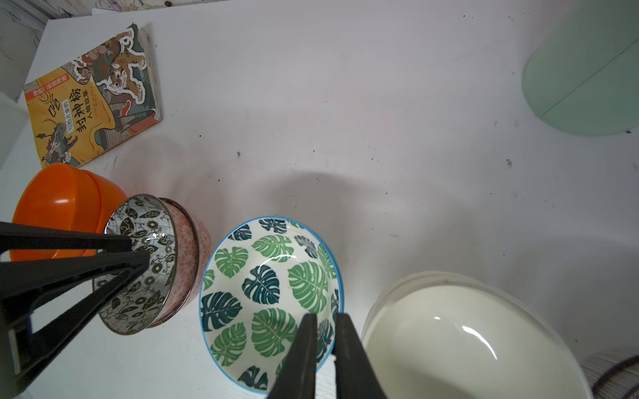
Between the cream bowl at <467, 345> and the green leaf bowl at <270, 283>, the object deeper in the scene is the green leaf bowl.
The spot at <528, 34> appears at a camera distance of 23 cm.
How much farther the spot at <231, 107> is than the spot at <403, 240> from the camera: 8 cm.
Straight-line distance, the green leaf bowl at <270, 283> to the cream bowl at <467, 345>: 17 cm.
Of the spot at <513, 253> and the spot at <472, 346>, the one in front from the camera's view is the spot at <472, 346>.
The distance between the camera and the spot at <62, 199> comes out to 28 cm.
The distance between the camera and the spot at <494, 335> comes out to 15 cm.
